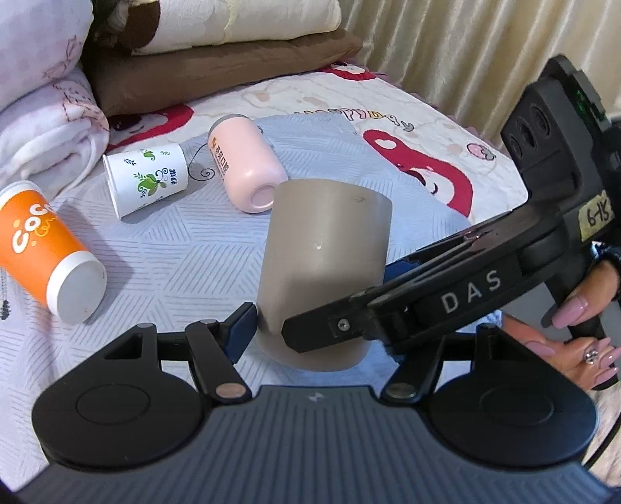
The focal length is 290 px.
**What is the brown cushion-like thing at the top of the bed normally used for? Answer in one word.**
Sleeping

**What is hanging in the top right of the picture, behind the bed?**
A beige curtain

**From the camera's point of view, which is nearer: the pink tumbler @ column 244, row 166 or the spot at pixel column 318, row 361? Answer in a sentence.**
The nearer to the camera, of the pink tumbler @ column 244, row 166 and the spot at pixel column 318, row 361, is the spot at pixel column 318, row 361.

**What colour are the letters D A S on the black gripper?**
Light grey

**Depth of the spot @ column 174, row 252 from the viewer? Answer in a sentence.**
The distance from the camera to the spot @ column 174, row 252 is 0.236 metres.

**Depth of the white leaf-print cup @ column 145, row 178 from the viewer? Answer in a sentence.**
The white leaf-print cup @ column 145, row 178 appears at a camera distance of 0.226 metres.

